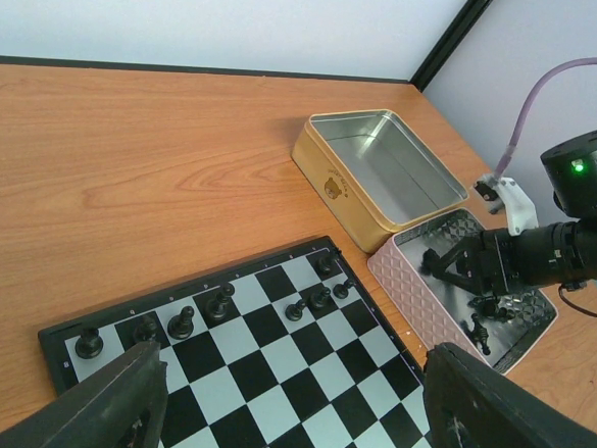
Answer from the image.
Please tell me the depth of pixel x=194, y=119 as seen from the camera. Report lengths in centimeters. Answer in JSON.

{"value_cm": 49.0}

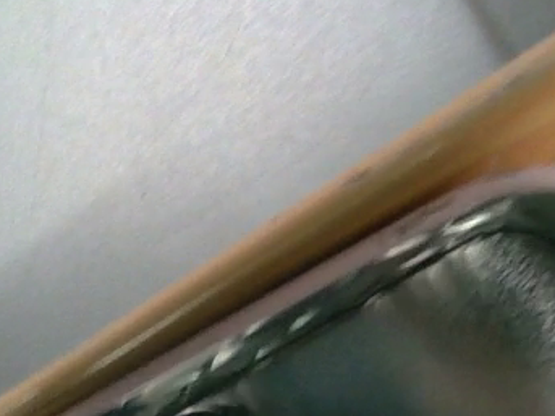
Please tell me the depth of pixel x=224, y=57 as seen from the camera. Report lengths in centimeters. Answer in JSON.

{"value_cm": 11.9}

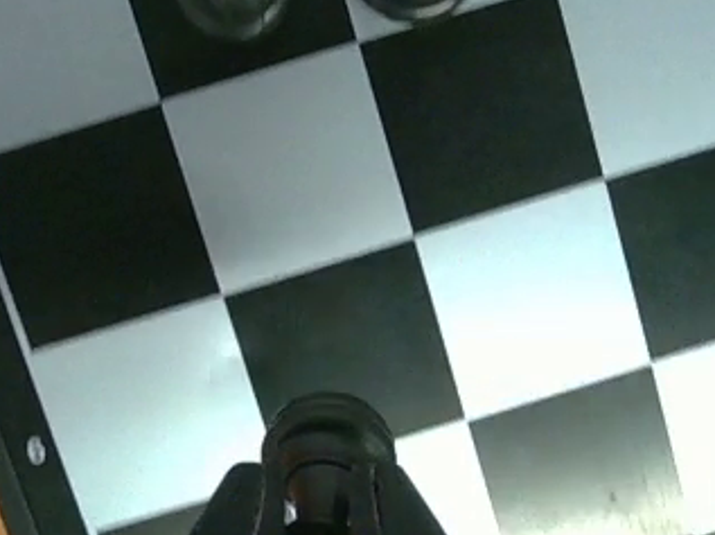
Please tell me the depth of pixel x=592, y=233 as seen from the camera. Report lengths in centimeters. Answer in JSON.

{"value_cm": 14.3}

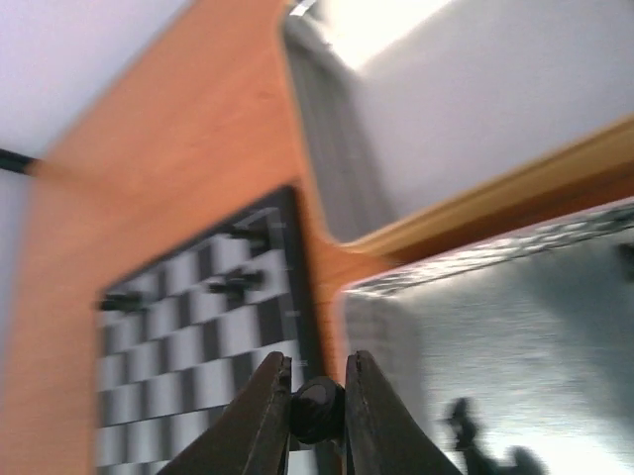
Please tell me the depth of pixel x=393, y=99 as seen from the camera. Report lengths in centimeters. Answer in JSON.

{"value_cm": 25.5}

